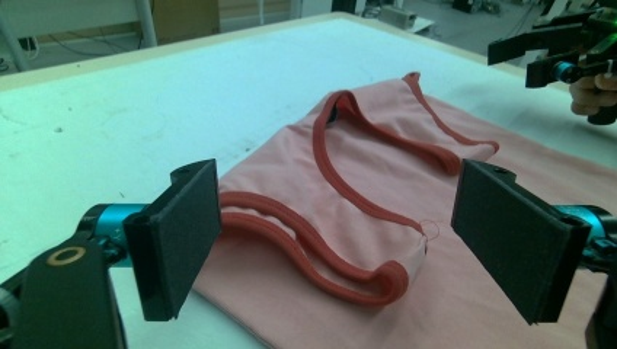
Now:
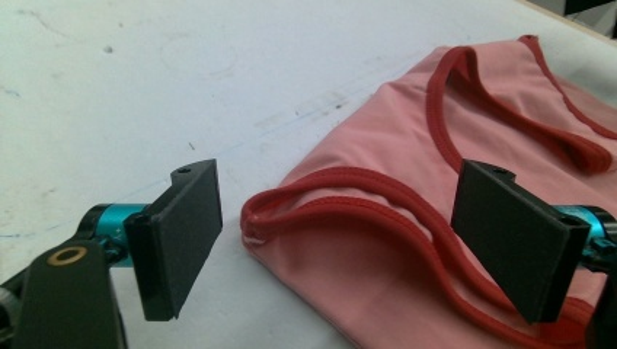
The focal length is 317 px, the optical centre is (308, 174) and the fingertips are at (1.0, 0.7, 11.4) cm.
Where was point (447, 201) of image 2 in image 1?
[316, 208]
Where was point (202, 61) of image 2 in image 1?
[137, 129]
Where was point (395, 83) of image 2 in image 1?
[292, 125]
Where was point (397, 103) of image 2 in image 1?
[291, 141]
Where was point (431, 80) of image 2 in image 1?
[317, 119]
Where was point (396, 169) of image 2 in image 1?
[268, 189]
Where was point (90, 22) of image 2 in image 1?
[45, 110]
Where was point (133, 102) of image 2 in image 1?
[76, 168]
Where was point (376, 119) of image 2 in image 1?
[265, 155]
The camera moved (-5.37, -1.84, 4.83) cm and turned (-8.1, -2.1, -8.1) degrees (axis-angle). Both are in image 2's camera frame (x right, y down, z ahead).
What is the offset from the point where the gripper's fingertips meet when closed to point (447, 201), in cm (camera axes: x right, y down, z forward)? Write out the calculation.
Same point in image 1: (316, 208)
Lens distortion: small
Corrected for the turn = (316, 208) rotated by (8.1, 2.1, 8.1) degrees = (326, 165)
Disparity in x = 326 - 447 = -121 px
Pixels from centre = 326 - 308 = 18 px
Depth = (focal length * move right - pixels from centre * move ahead) / disparity = (317 * (-5.37) - 18 * 4.83) / (-121) = (-1702.29 - 86.94) / (-121) = -1789.23 / (-121) = 14.8 cm
Right of the camera = (x - centre x) * depth / focal length = (447 - 308) * 14.8 / 317 = 6.5 cm
Down from the camera = (y - centre y) * depth / focal length = (201 - 174) * 14.8 / 317 = 1.3 cm
Offset = (right, down, depth) - fingertips = (6.5, 1.3, 14.8) - (1.0, 0.7, 11.4) = (5.5, 0.6, 3.4) cm
Is that point where the fingertips would close? no
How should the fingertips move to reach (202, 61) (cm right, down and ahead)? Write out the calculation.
Same point in image 1: (137, 129)
Lens distortion: small
Corrected for the turn = (137, 129) rotated by (8.1, 2.1, 8.1) degrees = (157, 60)
Disparity in x = 157 - 202 = -45 px
Pixels from centre = 157 - 308 = -151 px
Depth = (focal length * move right - pixels from centre * move ahead) / disparity = (317 * (-5.37) - (-151) * 4.83) / (-45) = (-1702.29 - (-729.33)) / (-45) = -972.96 / (-45) = 21.6 cm
Right of the camera = (x - centre x) * depth / focal length = (202 - 308) * 21.6 / 317 = -7.2 cm
Down from the camera = (y - centre y) * depth / focal length = (61 - 174) * 21.6 / 317 = -7.7 cm
Offset = (right, down, depth) - fingertips = (-7.2, -7.7, 21.6) - (1.0, 0.7, 11.4) = (-8.2, -8.4, 10.2) cm
Is that point where the fingertips would close? no
